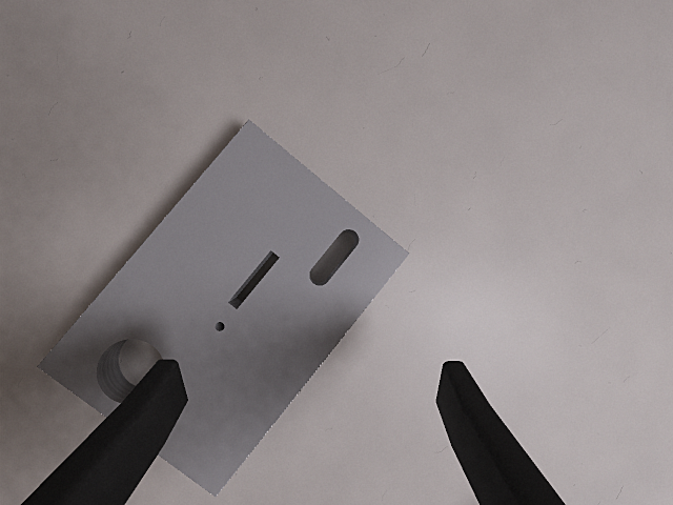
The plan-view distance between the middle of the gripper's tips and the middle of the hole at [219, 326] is 4.9 cm.
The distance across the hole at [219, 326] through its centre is 0.5 cm.
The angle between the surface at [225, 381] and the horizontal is 0 degrees.
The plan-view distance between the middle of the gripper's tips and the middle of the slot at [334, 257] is 5.1 cm.
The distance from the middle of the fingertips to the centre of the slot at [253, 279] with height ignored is 4.8 cm.
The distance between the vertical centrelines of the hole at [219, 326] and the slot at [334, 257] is 6.9 cm.
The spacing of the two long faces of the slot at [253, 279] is 0.6 cm.
